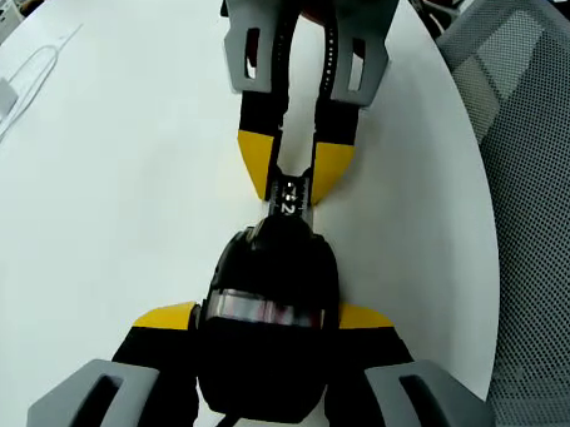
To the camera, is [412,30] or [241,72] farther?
[412,30]

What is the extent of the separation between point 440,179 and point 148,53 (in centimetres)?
32.8

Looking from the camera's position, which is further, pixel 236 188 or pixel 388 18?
pixel 236 188

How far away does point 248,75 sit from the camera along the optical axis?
0.413 ft

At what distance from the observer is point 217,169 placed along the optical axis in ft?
0.604

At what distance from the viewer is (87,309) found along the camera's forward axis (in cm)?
14.5

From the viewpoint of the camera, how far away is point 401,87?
0.214 metres

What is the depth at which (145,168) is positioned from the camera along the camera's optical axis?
18.4cm

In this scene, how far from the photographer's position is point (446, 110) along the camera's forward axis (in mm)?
206

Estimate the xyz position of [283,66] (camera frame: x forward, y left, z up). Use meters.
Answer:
(0.128, 0.000, 0.079)

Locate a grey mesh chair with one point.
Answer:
(553,193)

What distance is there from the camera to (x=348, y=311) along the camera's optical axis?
0.334 feet

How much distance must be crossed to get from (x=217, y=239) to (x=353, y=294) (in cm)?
9.3

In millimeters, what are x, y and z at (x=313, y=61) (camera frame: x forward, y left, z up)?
(223, -29, 144)

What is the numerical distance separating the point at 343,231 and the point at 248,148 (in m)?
0.080

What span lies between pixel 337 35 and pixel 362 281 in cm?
14.0

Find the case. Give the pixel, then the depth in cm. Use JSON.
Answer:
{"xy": [267, 299], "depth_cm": 8.1}

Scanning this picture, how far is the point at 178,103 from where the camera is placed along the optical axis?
8.13 inches
